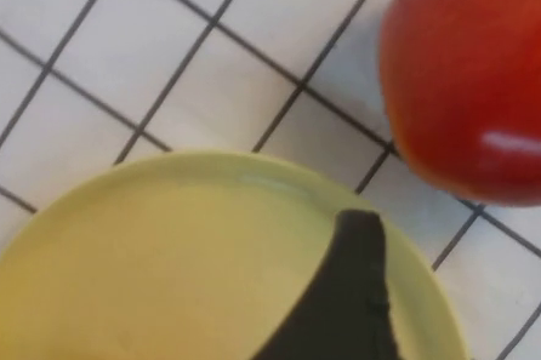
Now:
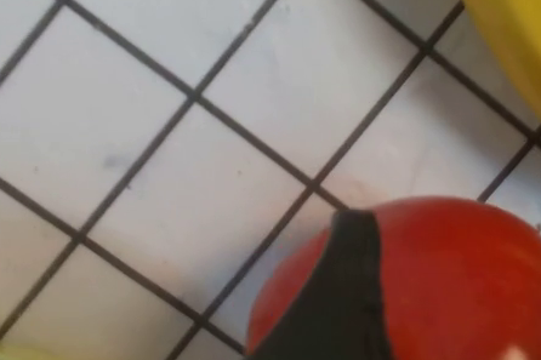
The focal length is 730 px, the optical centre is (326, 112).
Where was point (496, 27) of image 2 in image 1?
out of view
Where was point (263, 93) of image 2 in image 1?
out of view
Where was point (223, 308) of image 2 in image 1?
hidden
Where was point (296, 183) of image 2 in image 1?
hidden
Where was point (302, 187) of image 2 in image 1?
hidden
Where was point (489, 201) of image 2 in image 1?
out of view
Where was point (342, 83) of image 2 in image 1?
out of view
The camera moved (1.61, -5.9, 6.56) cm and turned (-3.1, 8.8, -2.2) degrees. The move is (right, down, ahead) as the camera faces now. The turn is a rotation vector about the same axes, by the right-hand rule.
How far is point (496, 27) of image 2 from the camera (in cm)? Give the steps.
Match in image 1: out of view, so can't triangulate
Depth ≈ 16.0 cm
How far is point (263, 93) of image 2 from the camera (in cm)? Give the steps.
Match in image 1: out of view, so can't triangulate
Depth ≈ 18.8 cm
